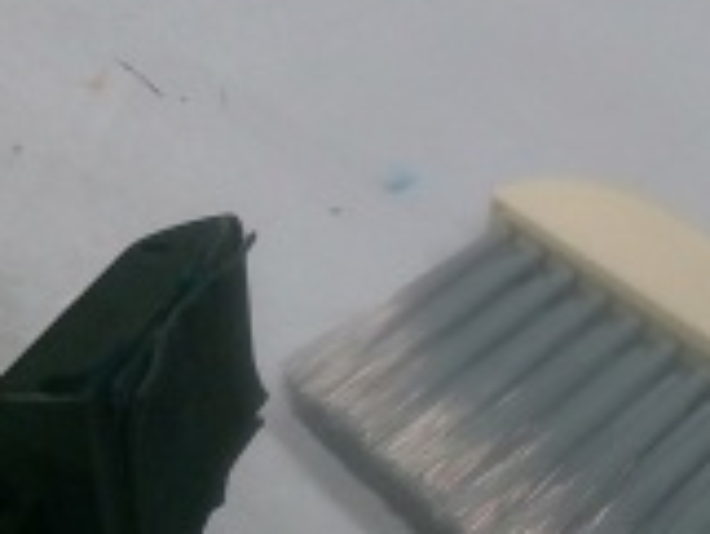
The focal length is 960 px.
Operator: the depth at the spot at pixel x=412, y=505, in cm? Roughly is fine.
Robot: Approx. 18 centimeters.
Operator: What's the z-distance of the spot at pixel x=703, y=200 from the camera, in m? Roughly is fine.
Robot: Approx. 0.27 meters.
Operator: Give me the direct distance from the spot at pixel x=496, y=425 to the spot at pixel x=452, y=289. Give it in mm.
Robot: Approx. 37 millimeters.
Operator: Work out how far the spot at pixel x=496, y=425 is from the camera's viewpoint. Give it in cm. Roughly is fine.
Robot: Approx. 19 centimeters.
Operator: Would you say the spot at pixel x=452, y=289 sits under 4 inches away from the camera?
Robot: No.
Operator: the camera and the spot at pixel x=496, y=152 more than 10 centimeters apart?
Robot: Yes.
